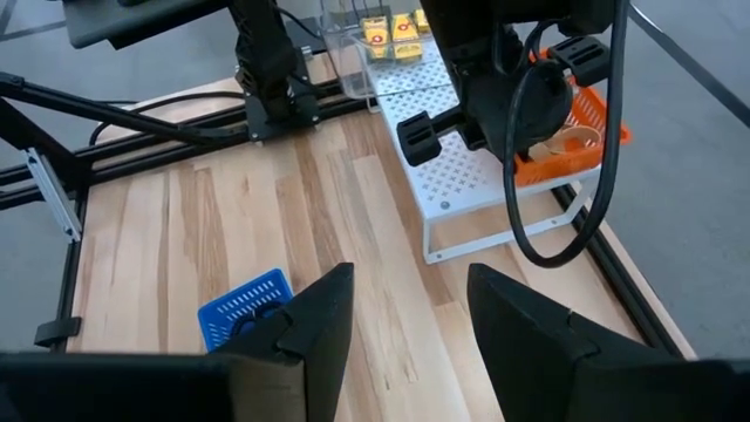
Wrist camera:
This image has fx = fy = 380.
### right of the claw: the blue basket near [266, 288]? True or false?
False

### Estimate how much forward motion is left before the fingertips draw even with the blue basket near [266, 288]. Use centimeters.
33.3 cm

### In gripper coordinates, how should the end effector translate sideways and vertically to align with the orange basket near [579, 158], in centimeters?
19.3 cm to the right / 2.6 cm down

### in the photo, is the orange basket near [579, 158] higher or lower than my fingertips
Higher

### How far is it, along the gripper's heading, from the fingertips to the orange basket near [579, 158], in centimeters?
28.1 cm

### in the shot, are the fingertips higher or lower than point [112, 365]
Higher

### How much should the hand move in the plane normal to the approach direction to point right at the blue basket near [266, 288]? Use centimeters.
15.5 cm to the left / 21.0 cm down

